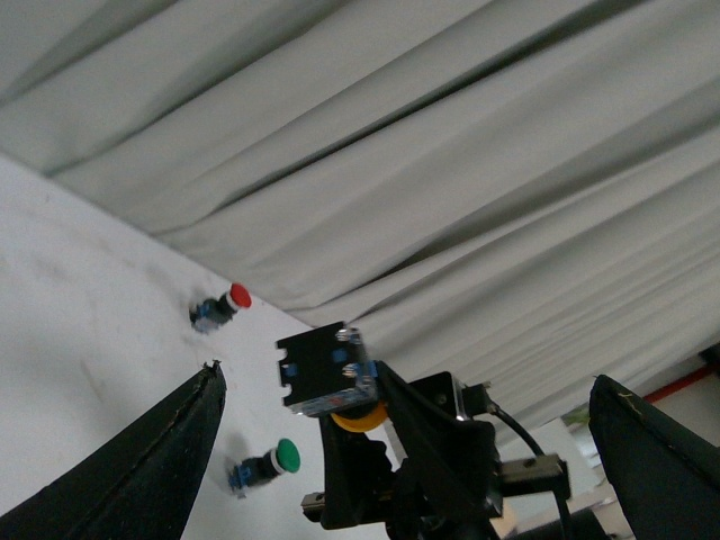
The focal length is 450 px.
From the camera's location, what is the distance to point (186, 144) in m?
0.469

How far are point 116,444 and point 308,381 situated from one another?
13.3 centimetres

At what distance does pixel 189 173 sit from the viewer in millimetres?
500

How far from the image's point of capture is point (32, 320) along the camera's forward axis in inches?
14.82

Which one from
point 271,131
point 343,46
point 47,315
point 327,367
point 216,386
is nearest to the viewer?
point 216,386

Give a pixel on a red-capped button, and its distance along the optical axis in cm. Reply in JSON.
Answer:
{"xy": [226, 305], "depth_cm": 58.0}

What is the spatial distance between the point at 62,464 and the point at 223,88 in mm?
352

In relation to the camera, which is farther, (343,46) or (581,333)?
(581,333)

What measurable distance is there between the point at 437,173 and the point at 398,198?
67mm

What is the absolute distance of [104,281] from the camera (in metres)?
0.480

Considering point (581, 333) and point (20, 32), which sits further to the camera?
point (581, 333)

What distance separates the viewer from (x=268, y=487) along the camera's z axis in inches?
21.25

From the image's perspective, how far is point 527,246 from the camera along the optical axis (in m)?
0.883

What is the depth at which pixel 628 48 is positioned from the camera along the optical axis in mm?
580

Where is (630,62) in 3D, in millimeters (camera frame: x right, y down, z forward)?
(363, -288, 599)

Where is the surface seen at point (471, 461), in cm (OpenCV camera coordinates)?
(5.7, 9.6, 23.0)

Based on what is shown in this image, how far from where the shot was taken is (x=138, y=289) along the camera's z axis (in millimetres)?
525

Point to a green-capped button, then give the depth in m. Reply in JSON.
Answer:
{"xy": [271, 461], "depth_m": 0.478}

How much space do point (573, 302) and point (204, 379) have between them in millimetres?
1255
